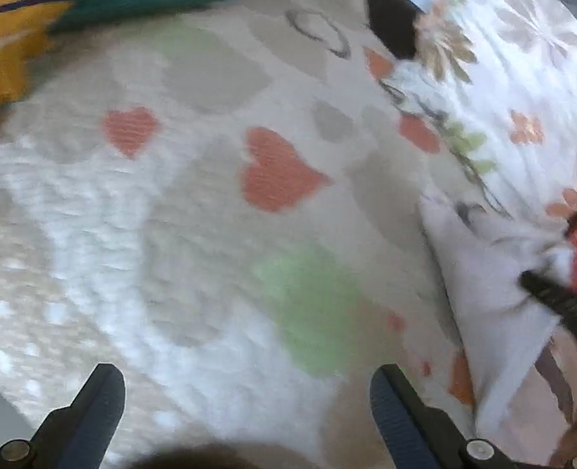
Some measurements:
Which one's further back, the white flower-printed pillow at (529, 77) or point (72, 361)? the white flower-printed pillow at (529, 77)
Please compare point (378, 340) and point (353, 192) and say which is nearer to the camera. point (378, 340)
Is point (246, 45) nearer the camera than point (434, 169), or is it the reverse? point (246, 45)
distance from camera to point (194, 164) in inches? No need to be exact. 11 in
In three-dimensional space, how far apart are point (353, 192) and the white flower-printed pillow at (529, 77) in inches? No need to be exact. 17 in
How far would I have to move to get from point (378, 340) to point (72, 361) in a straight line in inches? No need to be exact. 9 in
